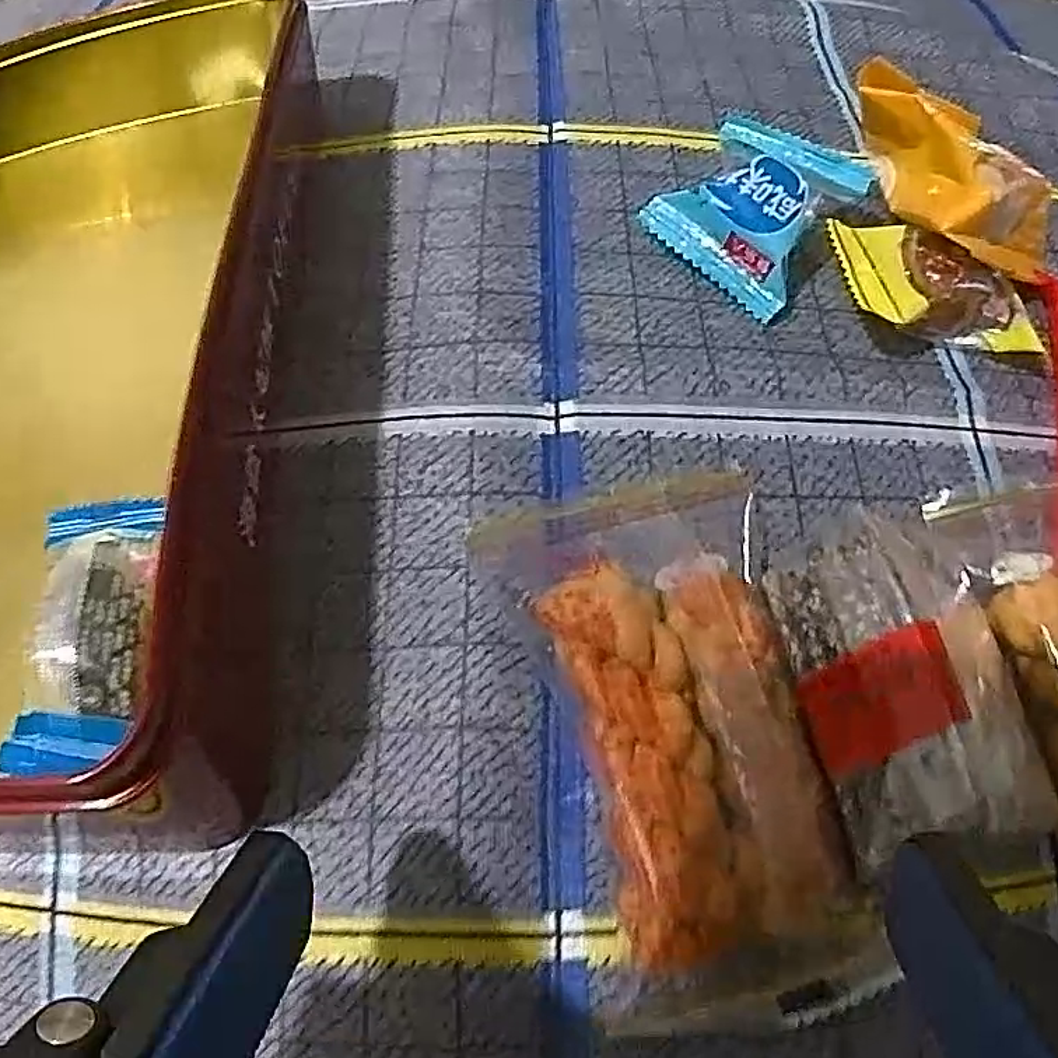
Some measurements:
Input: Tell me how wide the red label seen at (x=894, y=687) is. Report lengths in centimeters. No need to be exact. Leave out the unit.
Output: 2
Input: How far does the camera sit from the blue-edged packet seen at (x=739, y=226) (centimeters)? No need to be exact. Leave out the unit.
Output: 20
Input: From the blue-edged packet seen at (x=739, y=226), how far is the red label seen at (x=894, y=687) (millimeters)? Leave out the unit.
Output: 121
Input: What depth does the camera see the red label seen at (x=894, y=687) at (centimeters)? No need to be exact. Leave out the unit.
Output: 14
